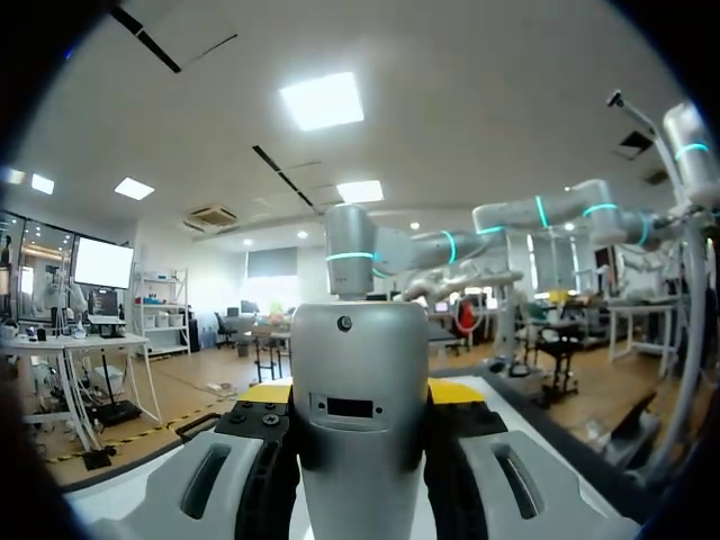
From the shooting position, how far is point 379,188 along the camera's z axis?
128.26 inches

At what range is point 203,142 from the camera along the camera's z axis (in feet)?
5.67

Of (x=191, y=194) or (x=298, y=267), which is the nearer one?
(x=191, y=194)

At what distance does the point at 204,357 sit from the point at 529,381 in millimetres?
4985

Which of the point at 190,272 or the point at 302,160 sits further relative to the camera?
the point at 190,272

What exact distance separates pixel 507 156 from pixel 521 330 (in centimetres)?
237.6

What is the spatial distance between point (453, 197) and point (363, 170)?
5.354 ft

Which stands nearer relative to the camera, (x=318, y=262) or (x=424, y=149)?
(x=424, y=149)

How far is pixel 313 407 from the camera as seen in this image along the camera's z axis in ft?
0.24

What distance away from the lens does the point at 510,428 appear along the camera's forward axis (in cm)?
31.1

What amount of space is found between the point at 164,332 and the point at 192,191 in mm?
2812

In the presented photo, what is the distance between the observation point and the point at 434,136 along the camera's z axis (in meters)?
2.10

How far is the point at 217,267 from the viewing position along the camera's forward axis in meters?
4.94

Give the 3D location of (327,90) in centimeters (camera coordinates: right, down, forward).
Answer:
(-28.8, -144.4, 139.8)

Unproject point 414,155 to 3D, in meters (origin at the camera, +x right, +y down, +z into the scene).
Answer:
(0.571, -1.424, 2.473)

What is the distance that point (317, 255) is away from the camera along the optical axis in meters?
5.24

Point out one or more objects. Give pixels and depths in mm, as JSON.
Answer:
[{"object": "probe", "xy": [357, 449], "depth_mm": 66}]

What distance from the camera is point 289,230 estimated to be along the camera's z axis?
451.9 cm
